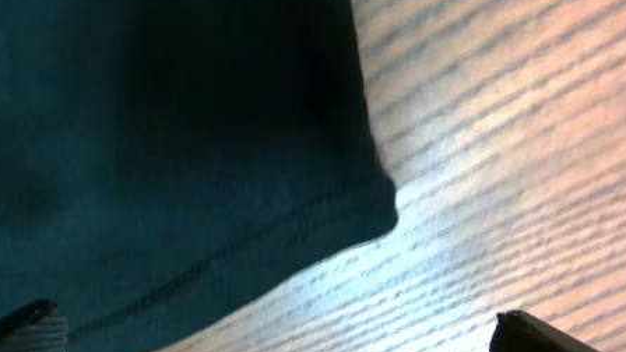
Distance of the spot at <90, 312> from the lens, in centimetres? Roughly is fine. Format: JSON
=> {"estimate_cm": 13}
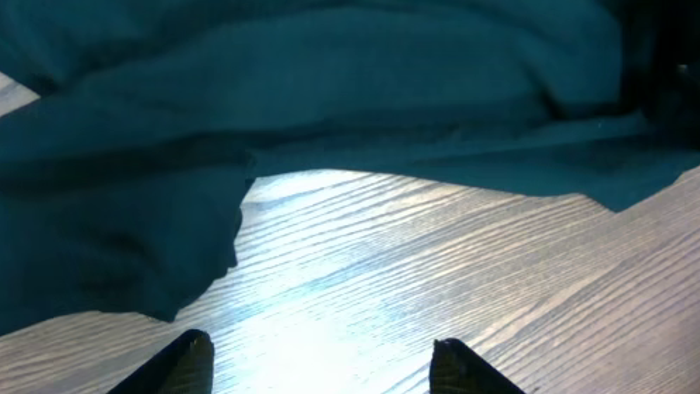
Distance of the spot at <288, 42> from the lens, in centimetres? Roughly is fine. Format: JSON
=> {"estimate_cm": 27}
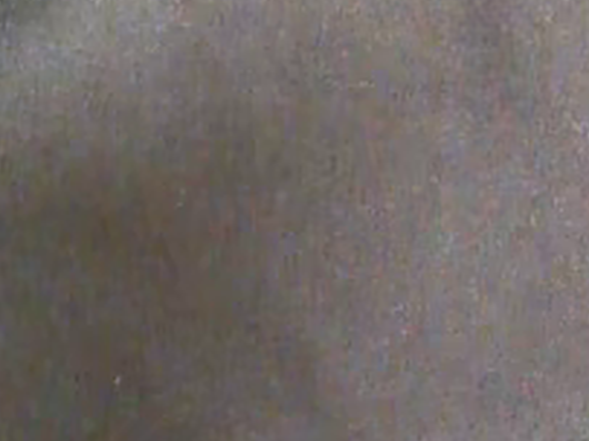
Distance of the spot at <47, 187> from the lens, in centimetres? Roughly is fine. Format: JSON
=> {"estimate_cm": 15}
